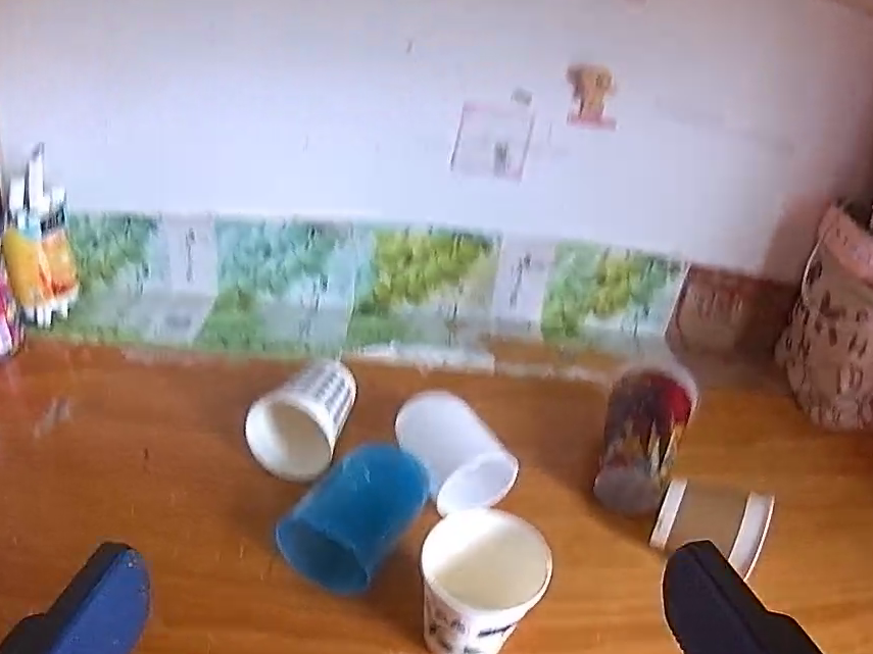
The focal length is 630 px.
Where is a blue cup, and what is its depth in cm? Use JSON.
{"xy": [338, 536], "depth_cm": 37.4}
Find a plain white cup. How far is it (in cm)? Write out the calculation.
Pixel: (440, 430)
Edges: (425, 467), (489, 429)
Apparent size = √((489 - 425)² + (467 - 429)²) = 74 px
Actual size ≈ 5.7 cm
Depth = focal length × actual size / apparent size = 630 × 5.7 / 74 = 48.5 cm
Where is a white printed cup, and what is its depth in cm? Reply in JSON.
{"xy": [695, 508], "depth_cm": 41.9}
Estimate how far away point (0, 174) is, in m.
0.535
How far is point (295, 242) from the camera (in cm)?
65.8
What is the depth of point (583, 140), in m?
0.577
